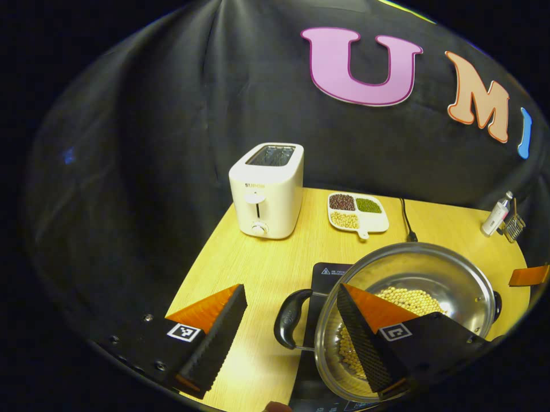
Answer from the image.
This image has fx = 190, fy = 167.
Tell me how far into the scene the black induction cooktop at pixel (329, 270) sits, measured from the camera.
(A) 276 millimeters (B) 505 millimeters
(A) 276 millimeters
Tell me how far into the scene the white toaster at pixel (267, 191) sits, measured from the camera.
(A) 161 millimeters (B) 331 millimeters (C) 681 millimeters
(B) 331 millimeters
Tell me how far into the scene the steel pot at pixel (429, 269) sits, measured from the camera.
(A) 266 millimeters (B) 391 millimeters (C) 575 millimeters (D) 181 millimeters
(D) 181 millimeters
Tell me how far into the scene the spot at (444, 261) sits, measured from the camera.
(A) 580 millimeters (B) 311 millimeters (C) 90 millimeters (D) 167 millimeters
(D) 167 millimeters
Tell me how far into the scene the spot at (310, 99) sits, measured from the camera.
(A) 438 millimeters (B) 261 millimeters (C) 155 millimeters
(A) 438 millimeters
